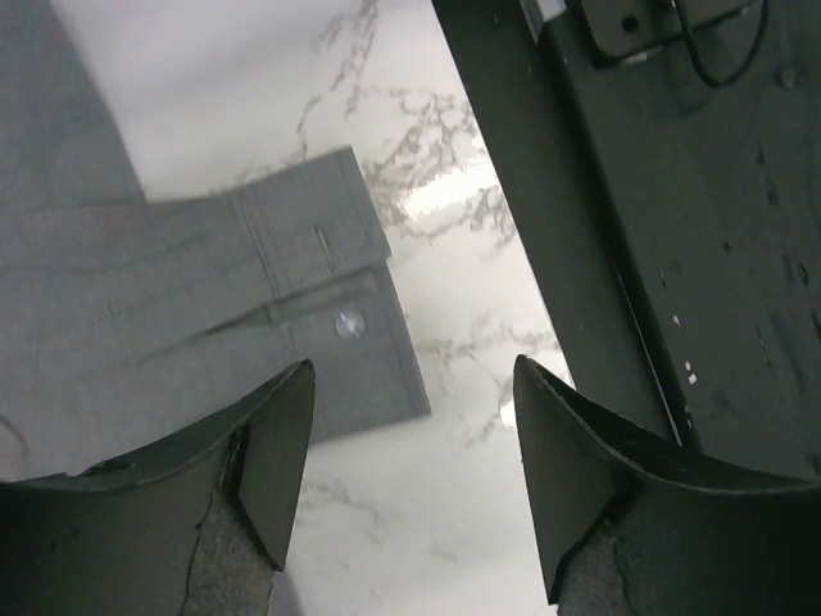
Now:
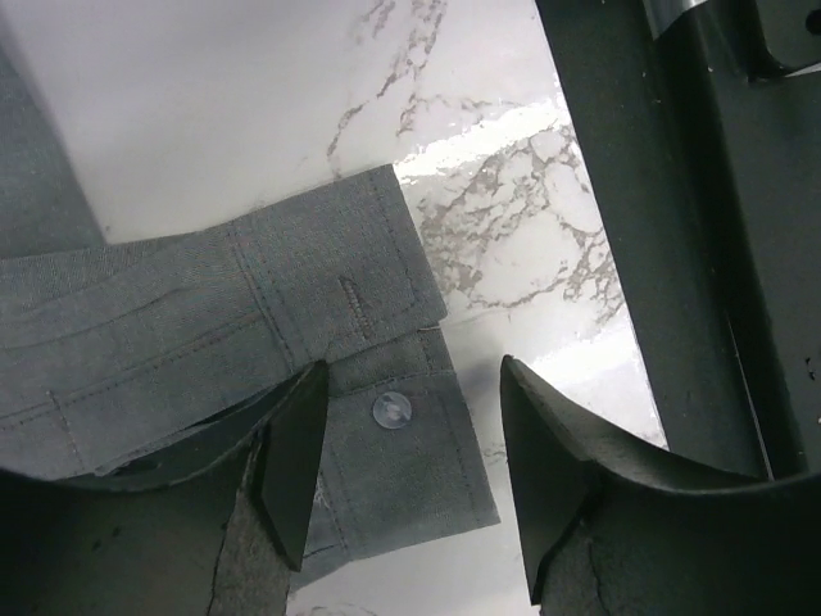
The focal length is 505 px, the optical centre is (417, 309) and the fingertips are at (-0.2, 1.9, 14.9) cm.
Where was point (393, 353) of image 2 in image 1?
[350, 280]
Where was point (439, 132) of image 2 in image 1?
[374, 112]
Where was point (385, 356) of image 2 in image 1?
[345, 282]
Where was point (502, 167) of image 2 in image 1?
[420, 135]
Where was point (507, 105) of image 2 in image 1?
[421, 91]
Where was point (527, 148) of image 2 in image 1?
[438, 120]
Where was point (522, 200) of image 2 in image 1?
[436, 158]
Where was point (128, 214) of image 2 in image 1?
[161, 178]
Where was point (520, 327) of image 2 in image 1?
[439, 252]
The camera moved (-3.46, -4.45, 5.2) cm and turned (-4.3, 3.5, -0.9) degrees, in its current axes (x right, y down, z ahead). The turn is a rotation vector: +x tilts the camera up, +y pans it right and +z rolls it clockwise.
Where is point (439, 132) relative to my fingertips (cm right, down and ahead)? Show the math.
Match in image 1: (374, 112)
Lens distortion: small
Without the rotation = (374, 112) rotated by (4.3, -3.5, 0.9) degrees = (344, 64)
Shift in x = 344 - 439 = -95 px
Pixels from centre = 344 - 417 = -73 px
Depth = (focal length * move right - pixels from centre * move ahead) / shift = (505 * (-3.46) - (-73) * 5.2) / (-95) = (-1747.3 - (-379.6)) / (-95) = -1367.7 / (-95) = 14.4 cm
Right of the camera = (x - centre x) * depth / focal length = (439 - 417) * 14.4 / 505 = 0.6 cm
Down from the camera = (y - centre y) * depth / focal length = (132 - 309) * 14.4 / 505 = -5.0 cm
From the fingertips = (right, down, depth) - fingertips = (0.6, -5.0, 14.4) - (-0.2, 1.9, 14.9) = (0.8, -6.9, -0.5) cm
Would closing now pinch that exact spot? no
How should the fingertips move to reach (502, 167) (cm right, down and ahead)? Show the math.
Match in image 1: (420, 135)
Lens distortion: small
Without the rotation = (420, 135) rotated by (4.3, -3.5, 0.9) degrees = (392, 91)
Shift in x = 392 - 502 = -110 px
Pixels from centre = 392 - 417 = -25 px
Depth = (focal length * move right - pixels from centre * move ahead) / shift = (505 * (-3.46) - (-25) * 5.2) / (-110) = (-1747.3 - (-130)) / (-110) = -1617.3 / (-110) = 14.7 cm
Right of the camera = (x - centre x) * depth / focal length = (502 - 417) * 14.7 / 505 = 2.5 cm
Down from the camera = (y - centre y) * depth / focal length = (167 - 309) * 14.7 / 505 = -4.1 cm
From the fingertips = (right, down, depth) - fingertips = (2.5, -4.1, 14.7) - (-0.2, 1.9, 14.9) = (2.7, -6.0, -0.2) cm
Would closing now pinch that exact spot? no
